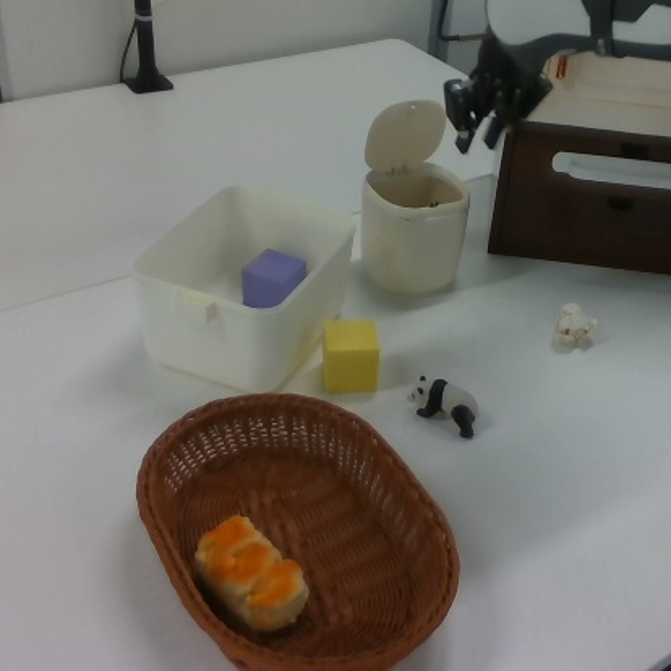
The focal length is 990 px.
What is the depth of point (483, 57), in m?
1.060
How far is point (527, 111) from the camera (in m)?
1.146
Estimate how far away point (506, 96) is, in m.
1.110
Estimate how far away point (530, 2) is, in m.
0.842
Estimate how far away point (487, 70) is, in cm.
106.2
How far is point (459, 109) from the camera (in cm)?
109.0
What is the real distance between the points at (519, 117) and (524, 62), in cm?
12.2
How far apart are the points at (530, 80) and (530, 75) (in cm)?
0.8
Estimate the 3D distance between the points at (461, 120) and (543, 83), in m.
0.108
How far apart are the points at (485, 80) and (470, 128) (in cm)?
7.1
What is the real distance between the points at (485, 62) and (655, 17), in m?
0.321
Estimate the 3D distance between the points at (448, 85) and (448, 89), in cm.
0.5
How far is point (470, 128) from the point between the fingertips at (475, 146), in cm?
5.4
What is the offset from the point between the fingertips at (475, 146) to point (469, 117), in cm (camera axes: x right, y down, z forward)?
-1.0, -2.6, -5.0
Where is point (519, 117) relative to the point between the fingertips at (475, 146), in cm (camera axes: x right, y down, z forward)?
5.0, -3.1, -2.3
